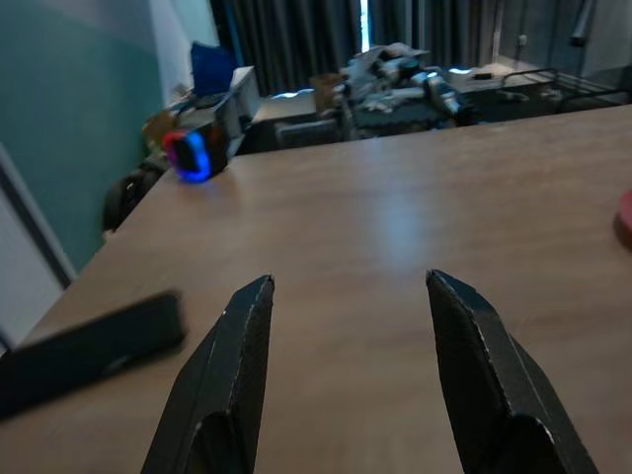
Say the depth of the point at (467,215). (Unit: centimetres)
The depth is 43.7 centimetres.
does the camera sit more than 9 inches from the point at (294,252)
Yes.
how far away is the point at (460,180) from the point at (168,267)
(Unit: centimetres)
Straight line: 36.4 centimetres.
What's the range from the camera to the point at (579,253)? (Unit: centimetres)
35.8 centimetres.
